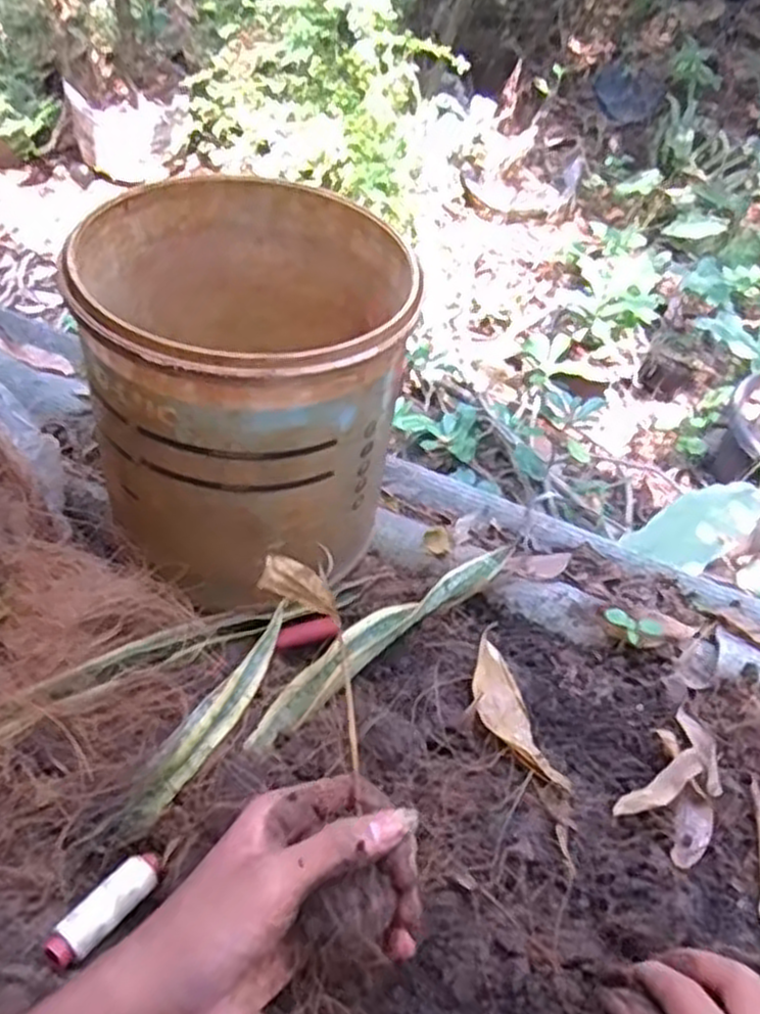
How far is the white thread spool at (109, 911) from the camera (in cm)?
37.5
